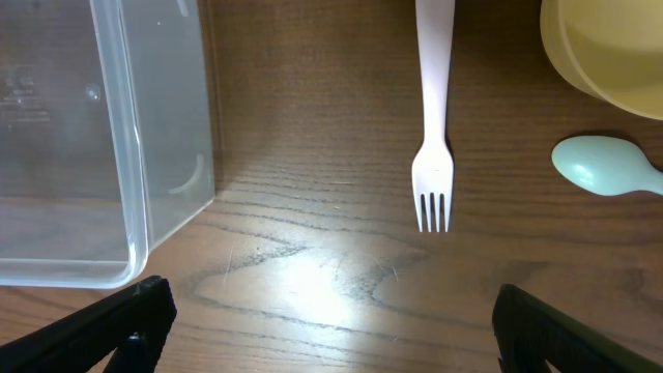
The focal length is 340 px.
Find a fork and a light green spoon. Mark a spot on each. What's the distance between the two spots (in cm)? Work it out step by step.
Fork: at (433, 161), depth ≈ 21.0 cm
Light green spoon: at (602, 162), depth ≈ 19.4 cm
Gap in the image plane ≈ 9.4 cm
Depth gap = 21.0 - 19.4 = 1.6 cm
Distance = sqrt(gap in the image plane^2 + depth gap^2) = sqrt(9.4^2 + 1.6^2) = 9.5 cm
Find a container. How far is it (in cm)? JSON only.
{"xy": [107, 177], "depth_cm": 25.0}
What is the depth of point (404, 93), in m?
0.208
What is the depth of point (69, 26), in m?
0.226
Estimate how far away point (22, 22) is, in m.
0.230
